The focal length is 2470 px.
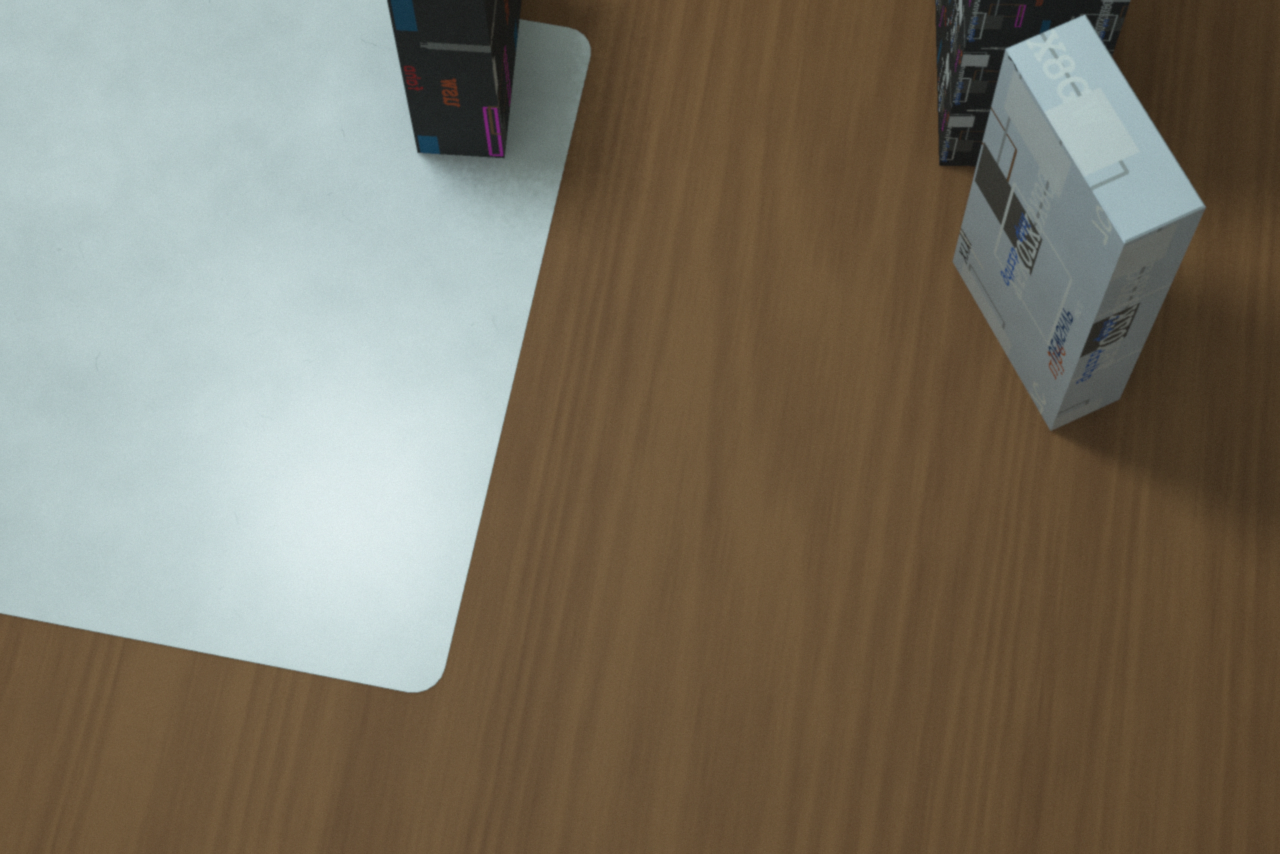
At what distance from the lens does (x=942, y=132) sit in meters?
1.113

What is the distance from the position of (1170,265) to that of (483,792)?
0.351 m

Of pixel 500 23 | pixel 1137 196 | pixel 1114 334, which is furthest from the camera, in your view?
pixel 500 23

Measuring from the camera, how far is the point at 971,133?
3.598ft

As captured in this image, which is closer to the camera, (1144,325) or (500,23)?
(1144,325)

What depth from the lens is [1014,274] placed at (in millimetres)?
1035

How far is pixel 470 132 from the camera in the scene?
3.635 feet

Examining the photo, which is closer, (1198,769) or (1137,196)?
(1137,196)

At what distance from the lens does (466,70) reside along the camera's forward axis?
105.6 centimetres

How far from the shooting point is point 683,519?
3.495 feet

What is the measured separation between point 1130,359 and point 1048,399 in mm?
43

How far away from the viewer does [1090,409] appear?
1.076 metres

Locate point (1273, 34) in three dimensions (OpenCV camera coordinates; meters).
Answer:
(0.295, -0.183, 1.150)

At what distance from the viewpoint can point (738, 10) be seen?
1.158 meters

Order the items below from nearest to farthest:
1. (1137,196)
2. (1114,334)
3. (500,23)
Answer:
(1137,196), (1114,334), (500,23)

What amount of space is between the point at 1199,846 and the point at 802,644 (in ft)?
0.598

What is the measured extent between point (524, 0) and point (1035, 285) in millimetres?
298

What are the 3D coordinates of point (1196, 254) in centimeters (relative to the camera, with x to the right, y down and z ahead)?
(25.0, -7.7, 110.9)

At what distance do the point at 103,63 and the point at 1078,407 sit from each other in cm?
47.5

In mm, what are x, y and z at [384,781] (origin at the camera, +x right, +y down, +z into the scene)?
(-106, 147, 1024)

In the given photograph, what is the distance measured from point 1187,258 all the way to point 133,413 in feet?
1.556

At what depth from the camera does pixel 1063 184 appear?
3.073 ft
